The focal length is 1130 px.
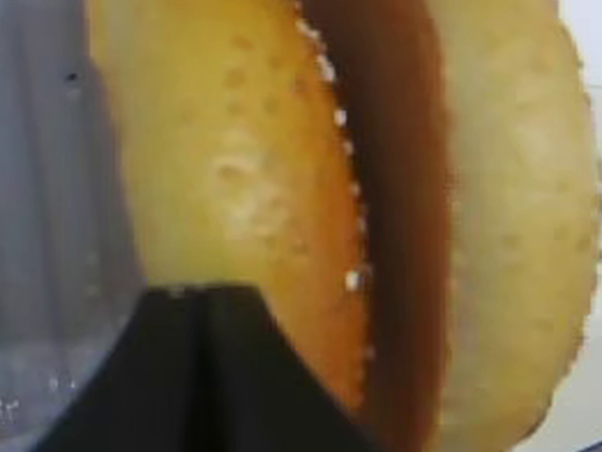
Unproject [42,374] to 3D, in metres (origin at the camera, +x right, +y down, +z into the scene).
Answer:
(-0.048, 0.028, 0.208)

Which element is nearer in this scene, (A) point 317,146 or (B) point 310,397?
(B) point 310,397

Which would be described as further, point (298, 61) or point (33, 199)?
point (33, 199)

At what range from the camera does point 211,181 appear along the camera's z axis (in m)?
0.12

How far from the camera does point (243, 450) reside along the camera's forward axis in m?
0.09

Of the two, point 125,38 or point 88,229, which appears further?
point 88,229

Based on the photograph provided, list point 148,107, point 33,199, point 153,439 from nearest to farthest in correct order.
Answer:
point 153,439, point 148,107, point 33,199

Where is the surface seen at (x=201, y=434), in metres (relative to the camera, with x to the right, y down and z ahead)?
(-0.009, 0.019, 0.104)

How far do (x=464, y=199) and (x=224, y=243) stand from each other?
38mm

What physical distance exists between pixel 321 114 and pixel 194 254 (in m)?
0.03

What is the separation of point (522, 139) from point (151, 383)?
73 mm

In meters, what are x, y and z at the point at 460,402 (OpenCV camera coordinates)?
(0.021, 0.023, 0.155)

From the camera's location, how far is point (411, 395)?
0.16 metres

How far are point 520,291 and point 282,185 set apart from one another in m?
0.04

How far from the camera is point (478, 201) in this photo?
14.9 centimetres

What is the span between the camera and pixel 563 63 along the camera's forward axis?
0.16m

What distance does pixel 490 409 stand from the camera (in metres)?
0.16

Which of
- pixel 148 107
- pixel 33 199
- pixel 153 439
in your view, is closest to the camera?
pixel 153 439

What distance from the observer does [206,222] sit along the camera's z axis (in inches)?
4.92

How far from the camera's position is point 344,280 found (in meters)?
0.14

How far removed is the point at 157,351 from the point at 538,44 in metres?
0.08

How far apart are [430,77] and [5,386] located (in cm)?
10.0

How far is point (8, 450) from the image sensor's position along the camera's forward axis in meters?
0.21
